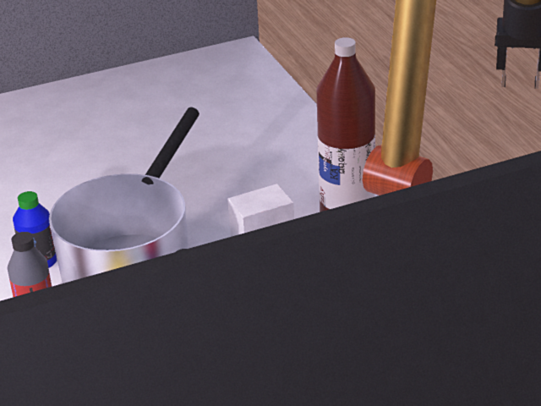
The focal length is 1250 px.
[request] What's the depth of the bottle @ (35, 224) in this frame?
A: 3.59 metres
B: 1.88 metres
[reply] B
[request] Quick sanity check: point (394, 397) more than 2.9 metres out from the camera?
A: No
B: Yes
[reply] A
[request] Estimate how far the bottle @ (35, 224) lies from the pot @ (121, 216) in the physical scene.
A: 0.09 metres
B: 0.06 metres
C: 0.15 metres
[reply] C
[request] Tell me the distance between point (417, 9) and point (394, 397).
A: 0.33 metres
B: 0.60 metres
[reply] B
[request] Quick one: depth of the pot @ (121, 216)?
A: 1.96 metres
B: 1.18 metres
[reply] A
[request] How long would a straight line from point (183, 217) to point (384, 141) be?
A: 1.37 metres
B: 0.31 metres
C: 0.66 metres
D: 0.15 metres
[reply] B
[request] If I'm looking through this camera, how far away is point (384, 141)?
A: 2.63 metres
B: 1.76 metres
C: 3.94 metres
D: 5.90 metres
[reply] B
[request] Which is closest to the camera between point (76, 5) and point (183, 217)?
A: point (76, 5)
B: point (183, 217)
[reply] B
